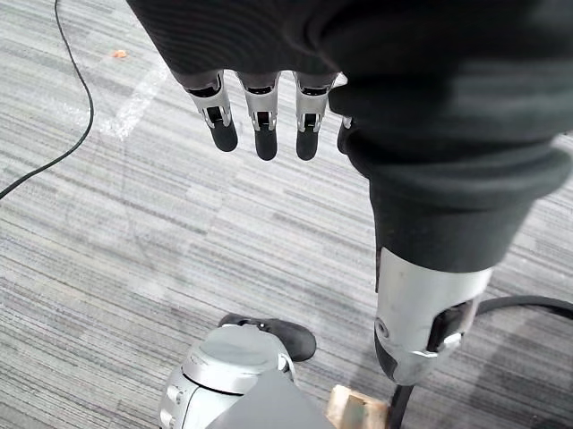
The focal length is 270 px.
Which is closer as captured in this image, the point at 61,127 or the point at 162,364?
the point at 162,364

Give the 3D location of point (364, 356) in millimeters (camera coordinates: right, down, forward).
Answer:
(141, 267, 541)

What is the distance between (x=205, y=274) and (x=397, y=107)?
56.0 centimetres

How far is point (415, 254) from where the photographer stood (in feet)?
0.254

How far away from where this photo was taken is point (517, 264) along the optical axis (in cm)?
64.7

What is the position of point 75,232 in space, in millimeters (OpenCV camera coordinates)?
(-459, 21, 567)

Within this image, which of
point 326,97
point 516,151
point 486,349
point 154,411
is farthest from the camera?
point 486,349

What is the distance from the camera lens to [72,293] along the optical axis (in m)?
0.529

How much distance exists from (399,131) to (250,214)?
56.7cm

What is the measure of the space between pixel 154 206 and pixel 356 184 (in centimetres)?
47.5

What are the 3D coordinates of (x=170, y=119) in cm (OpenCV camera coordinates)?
(-31.1, -26.0, 67.9)

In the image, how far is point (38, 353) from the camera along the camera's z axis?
48.7cm

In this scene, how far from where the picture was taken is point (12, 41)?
71.1cm

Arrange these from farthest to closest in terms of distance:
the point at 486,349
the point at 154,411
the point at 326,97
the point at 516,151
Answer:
the point at 486,349 → the point at 154,411 → the point at 326,97 → the point at 516,151

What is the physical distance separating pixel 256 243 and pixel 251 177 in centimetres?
16.5

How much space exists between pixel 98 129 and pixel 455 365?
0.953 metres

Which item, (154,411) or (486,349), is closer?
(154,411)

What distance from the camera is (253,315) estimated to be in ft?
1.792

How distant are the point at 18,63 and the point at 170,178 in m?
0.537

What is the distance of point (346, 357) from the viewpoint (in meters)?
0.536

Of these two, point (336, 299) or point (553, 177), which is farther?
point (336, 299)

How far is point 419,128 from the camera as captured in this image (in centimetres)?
6.0

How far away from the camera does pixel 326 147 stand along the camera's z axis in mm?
698
